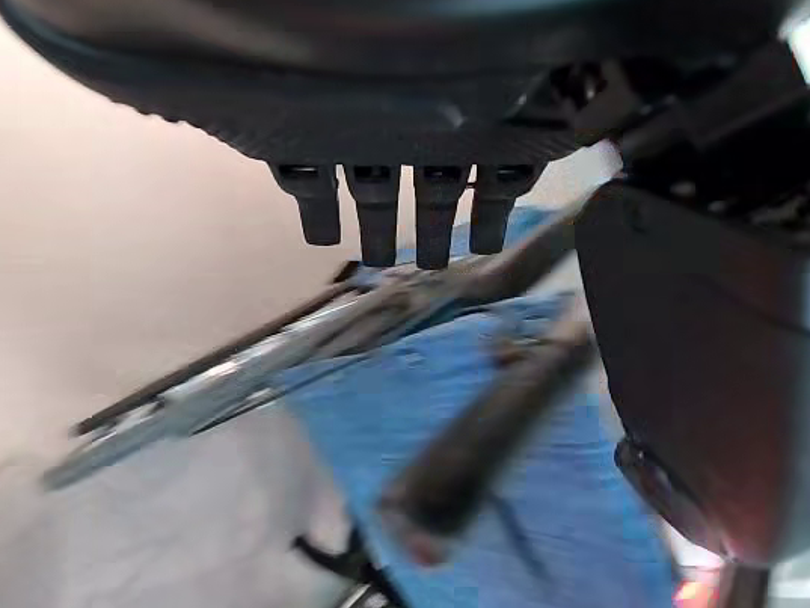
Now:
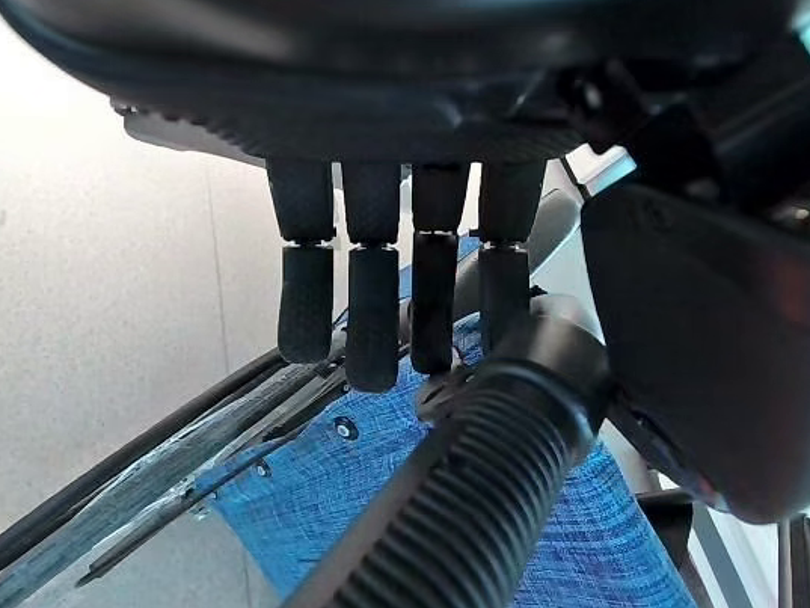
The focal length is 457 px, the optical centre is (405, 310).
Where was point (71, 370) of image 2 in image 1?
[92, 288]
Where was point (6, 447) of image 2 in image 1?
[40, 358]
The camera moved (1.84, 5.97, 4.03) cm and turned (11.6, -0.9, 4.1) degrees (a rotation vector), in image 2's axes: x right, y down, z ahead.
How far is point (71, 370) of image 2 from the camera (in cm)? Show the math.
Match in image 1: (92, 288)
Lens distortion: small
With the camera's turn undone = (92, 288) rotated by (-11.6, 0.9, -4.1) degrees = (100, 403)
Disparity in y = 403 - 370 = 33 px
Pixels from centre = 403 - 310 = 93 px
Depth = (focal length * move down - pixels from centre * move ahead) / disparity = (457 * 5.97 - 93 * 4.03) / 33 = (2728.29 - 374.79) / 33 = 2353.5 / 33 = 71.3 cm
